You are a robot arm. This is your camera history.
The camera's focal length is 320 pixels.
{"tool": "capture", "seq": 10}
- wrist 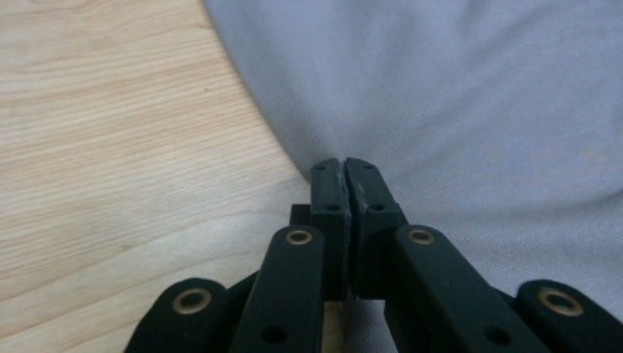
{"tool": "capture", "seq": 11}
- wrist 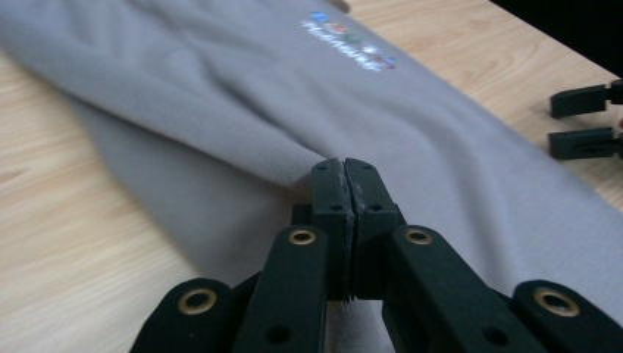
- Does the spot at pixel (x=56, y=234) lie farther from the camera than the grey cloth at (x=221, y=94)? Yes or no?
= no
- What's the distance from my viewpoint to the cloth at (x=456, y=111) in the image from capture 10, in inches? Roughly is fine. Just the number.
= 5
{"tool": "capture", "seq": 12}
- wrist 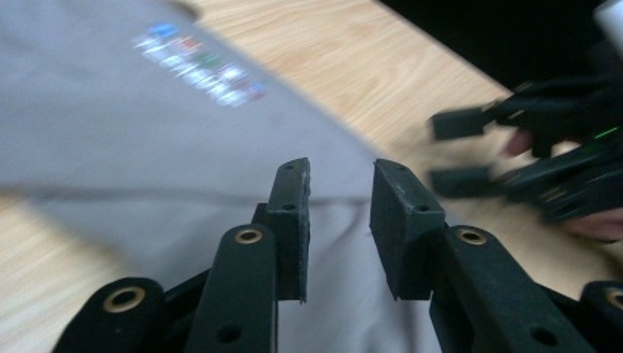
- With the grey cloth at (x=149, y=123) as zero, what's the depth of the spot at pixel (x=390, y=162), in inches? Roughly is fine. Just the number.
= -4
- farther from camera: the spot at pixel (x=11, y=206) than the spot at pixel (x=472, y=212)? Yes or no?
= no
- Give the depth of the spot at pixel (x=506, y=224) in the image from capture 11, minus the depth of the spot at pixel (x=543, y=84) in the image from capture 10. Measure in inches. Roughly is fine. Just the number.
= 3
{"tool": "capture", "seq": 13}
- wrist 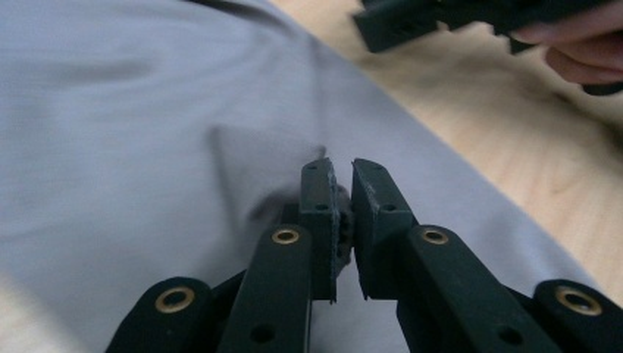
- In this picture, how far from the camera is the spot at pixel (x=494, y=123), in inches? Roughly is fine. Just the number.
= 9
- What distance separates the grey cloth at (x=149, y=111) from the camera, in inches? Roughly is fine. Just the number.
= 7
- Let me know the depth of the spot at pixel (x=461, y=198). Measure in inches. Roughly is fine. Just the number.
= 7
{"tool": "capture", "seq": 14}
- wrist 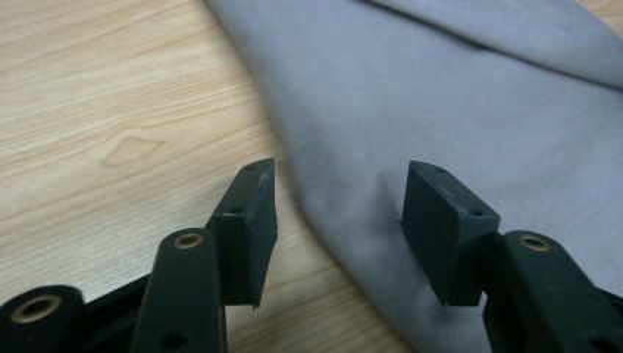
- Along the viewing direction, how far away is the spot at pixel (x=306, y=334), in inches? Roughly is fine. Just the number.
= 4
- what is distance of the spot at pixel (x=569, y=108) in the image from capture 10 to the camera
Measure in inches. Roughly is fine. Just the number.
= 5
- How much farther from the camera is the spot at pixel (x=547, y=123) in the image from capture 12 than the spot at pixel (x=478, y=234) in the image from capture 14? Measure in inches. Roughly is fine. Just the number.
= 5
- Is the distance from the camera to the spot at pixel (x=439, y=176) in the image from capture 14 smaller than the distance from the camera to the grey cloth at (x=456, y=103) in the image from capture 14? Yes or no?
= yes
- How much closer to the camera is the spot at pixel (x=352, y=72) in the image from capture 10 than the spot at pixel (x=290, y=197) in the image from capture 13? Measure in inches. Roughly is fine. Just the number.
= 1
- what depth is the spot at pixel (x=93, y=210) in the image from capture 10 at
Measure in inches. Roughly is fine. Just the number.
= 5
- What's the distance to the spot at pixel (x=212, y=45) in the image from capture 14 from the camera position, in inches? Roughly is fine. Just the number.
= 6
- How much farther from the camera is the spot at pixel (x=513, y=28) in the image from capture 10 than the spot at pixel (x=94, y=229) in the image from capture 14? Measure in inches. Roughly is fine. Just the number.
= 2
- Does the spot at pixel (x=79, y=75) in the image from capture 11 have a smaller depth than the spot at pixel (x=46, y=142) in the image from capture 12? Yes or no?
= no
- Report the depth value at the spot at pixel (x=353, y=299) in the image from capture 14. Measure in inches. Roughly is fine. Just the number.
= 4
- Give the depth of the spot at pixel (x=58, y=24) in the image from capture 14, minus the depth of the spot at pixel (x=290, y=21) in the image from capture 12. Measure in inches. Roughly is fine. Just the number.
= -7
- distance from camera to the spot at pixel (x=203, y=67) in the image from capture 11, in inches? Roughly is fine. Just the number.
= 10
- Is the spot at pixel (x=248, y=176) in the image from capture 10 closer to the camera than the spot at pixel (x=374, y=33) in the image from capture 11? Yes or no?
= yes
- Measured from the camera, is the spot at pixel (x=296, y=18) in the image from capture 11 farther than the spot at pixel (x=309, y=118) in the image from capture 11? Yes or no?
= yes
